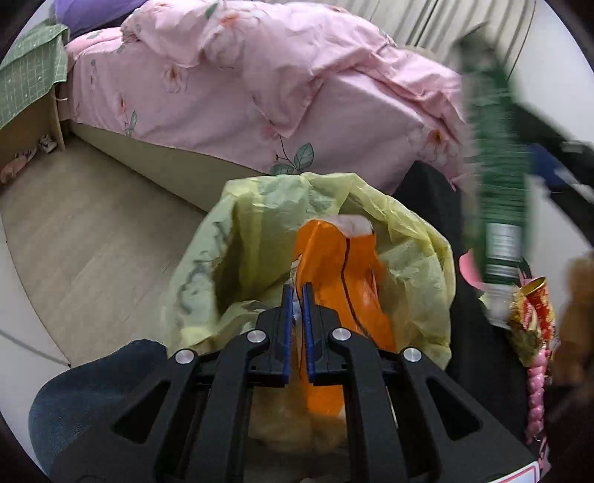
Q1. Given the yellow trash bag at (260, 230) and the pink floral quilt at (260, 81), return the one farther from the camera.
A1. the pink floral quilt

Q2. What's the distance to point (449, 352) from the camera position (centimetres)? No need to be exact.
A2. I'd say 13 centimetres.

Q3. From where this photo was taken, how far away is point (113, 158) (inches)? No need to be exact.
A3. 31 inches from the camera.

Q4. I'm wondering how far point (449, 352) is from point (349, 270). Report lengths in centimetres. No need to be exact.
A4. Roughly 11 centimetres.

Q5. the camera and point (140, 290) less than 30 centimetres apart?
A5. No

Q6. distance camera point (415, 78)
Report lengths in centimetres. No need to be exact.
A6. Depth: 31 centimetres.

